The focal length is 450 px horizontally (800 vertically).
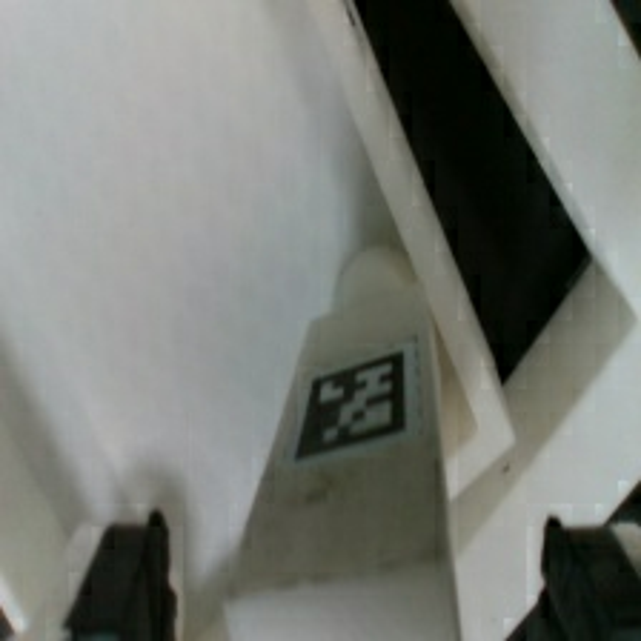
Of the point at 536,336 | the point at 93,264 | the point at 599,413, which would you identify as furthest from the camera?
the point at 93,264

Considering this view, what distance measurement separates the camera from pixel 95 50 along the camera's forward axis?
0.14 meters

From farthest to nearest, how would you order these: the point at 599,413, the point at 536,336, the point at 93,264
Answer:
the point at 93,264 → the point at 536,336 → the point at 599,413

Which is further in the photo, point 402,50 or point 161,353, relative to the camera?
point 161,353

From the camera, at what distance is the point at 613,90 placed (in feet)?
0.32

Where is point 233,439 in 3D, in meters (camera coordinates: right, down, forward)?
(-0.033, 0.025, 0.162)

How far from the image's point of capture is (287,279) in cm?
14.7

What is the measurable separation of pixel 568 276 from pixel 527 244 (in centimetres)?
1.3

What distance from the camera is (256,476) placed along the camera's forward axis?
16.3cm

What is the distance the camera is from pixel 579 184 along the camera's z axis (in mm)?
103

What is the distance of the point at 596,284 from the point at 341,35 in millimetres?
79

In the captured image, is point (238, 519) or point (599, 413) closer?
point (599, 413)

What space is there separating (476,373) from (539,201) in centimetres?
3.3

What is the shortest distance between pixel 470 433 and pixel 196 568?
0.358ft

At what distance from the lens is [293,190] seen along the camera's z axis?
5.55 inches

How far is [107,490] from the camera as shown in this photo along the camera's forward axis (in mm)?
176

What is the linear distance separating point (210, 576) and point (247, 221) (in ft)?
0.27

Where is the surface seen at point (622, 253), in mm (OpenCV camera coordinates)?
(69, -8, 105)

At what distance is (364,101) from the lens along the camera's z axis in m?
0.13

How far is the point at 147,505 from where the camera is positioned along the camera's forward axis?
0.17m

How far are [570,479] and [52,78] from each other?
0.557ft

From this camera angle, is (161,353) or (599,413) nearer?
(599,413)

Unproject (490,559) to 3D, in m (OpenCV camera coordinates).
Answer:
(0.046, 0.038, 0.125)
